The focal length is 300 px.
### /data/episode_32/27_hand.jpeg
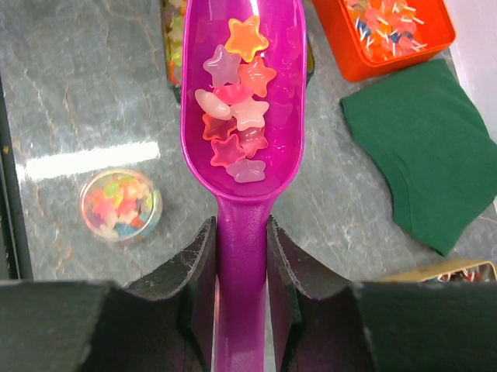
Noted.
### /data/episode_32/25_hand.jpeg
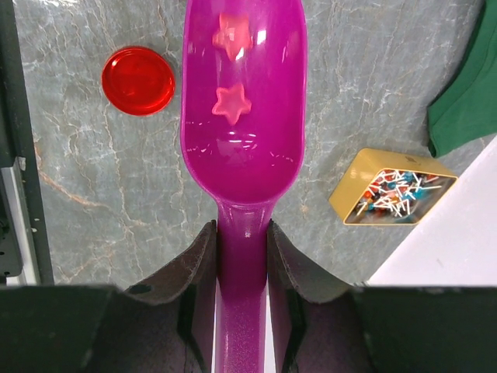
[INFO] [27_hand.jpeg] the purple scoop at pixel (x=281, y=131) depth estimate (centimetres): 14.0
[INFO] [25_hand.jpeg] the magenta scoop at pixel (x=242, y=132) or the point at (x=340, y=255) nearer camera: magenta scoop at pixel (x=242, y=132)
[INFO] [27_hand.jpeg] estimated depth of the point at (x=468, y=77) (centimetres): 53.9
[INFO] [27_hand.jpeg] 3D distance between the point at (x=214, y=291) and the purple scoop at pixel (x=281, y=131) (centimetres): 7.5
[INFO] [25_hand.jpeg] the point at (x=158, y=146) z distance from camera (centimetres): 34.4
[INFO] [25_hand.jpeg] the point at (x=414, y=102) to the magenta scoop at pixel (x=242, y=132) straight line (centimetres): 38.2
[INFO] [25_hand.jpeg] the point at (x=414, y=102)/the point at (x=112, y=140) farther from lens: point at (x=414, y=102)
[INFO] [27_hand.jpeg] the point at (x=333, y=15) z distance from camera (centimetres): 45.4
